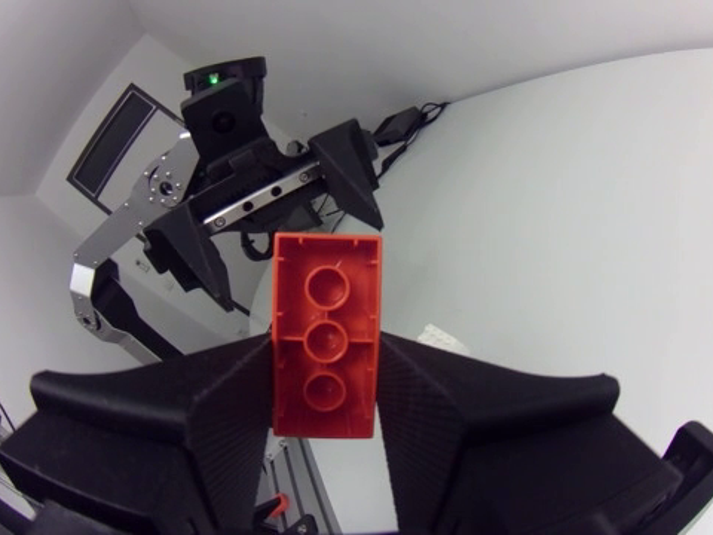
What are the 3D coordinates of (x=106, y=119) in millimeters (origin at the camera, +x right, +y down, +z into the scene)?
(-2072, -1220, 2049)

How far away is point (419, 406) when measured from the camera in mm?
65

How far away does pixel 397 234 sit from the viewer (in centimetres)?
73.3

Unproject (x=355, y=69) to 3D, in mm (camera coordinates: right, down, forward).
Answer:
(9, -733, 1104)

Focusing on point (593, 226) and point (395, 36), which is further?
point (395, 36)

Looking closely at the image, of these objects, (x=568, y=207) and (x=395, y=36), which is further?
(x=395, y=36)

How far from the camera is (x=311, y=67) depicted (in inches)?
50.10

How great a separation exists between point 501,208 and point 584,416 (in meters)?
0.51

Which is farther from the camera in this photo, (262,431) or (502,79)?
(502,79)

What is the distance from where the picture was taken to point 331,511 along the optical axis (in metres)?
0.37

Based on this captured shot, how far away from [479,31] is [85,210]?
299.4cm

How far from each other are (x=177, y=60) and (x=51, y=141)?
1292 mm

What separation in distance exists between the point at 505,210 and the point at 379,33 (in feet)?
2.32

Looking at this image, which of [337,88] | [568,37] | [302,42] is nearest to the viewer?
[568,37]

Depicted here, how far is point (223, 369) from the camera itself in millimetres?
64

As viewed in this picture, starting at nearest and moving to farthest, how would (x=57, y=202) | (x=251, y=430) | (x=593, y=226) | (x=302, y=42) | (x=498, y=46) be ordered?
(x=251, y=430), (x=593, y=226), (x=498, y=46), (x=302, y=42), (x=57, y=202)

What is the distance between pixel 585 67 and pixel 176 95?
2.78 metres

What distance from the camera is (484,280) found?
0.44 meters

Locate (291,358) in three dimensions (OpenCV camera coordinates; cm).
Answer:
(-2.1, 3.0, 10.6)

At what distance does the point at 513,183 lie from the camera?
0.50 metres

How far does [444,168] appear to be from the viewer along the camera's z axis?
72.9cm

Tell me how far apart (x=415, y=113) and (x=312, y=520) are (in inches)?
42.89

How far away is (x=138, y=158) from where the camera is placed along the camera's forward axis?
2.23 metres
